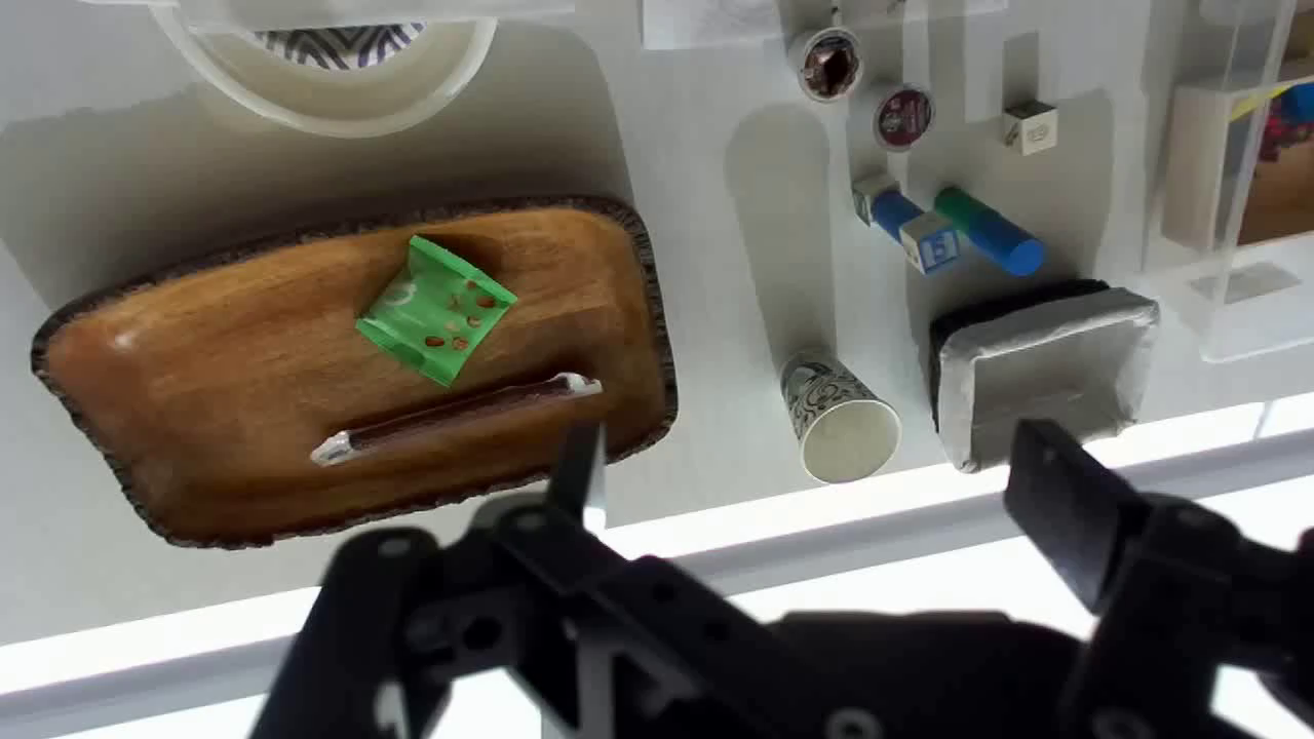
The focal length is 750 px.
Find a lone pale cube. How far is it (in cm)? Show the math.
Position in the image: (1030, 127)
Endpoints: (1030, 101), (1030, 154)
Size in the image = 154 - 101 = 53 px
Physical size ≈ 4.2 cm
Depth = focal length * physical size / size in the image = 750 * 4.2 / 53 = 59.4 cm
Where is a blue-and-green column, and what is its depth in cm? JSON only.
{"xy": [986, 228], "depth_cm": 58.1}
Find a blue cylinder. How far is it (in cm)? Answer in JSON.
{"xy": [893, 211], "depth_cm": 57.9}
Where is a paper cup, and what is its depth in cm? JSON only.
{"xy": [842, 416], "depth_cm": 62.2}
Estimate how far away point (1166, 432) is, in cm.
84.7
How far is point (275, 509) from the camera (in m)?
0.67
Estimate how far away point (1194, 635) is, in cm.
8.5
